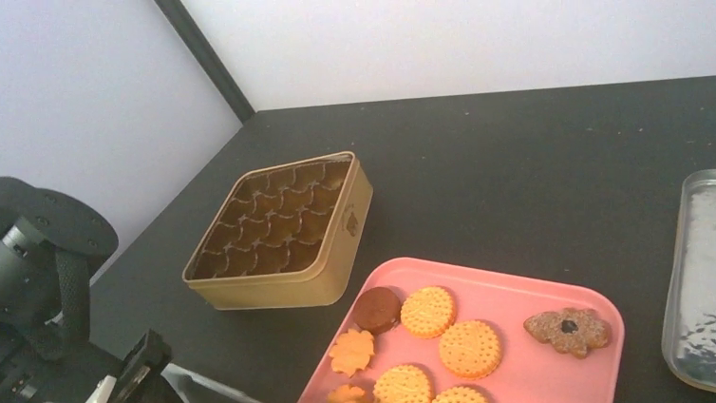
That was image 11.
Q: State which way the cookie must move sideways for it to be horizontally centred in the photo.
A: left
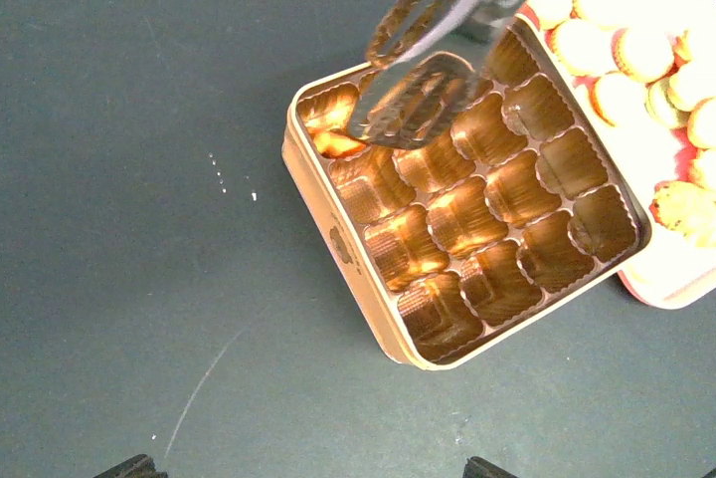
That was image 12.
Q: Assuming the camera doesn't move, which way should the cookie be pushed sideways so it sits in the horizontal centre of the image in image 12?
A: left
